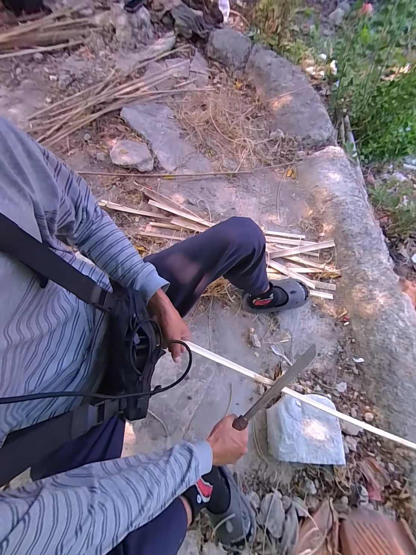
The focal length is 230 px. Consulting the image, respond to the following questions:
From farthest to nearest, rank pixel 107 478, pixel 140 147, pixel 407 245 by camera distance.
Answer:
1. pixel 407 245
2. pixel 140 147
3. pixel 107 478

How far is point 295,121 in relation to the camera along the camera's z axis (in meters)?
1.421

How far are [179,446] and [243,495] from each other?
0.447 m

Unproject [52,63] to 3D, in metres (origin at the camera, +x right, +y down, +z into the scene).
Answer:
(-1.082, -1.491, 1.622)

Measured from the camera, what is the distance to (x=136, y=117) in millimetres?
1345

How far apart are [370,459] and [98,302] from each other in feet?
3.541

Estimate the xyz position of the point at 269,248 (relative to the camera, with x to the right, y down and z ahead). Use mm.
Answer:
(295, -137, 1118)

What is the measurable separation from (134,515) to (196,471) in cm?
14.7

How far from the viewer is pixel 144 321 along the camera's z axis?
44.6 centimetres

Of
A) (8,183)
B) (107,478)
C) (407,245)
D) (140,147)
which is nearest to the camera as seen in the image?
(8,183)

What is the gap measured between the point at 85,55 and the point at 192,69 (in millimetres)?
784

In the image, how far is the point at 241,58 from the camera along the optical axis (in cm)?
160.6

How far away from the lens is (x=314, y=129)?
4.496 feet

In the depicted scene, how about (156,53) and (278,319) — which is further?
(156,53)

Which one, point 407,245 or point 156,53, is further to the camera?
point 407,245

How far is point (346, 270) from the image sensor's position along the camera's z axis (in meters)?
1.081

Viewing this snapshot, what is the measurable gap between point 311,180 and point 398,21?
171.9 cm

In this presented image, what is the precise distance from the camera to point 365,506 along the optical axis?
780 millimetres

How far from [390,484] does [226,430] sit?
703mm

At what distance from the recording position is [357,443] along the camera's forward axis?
849 mm

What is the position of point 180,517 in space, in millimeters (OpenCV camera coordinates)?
(-67, 583, 564)

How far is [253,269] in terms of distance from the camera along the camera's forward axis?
67.8cm
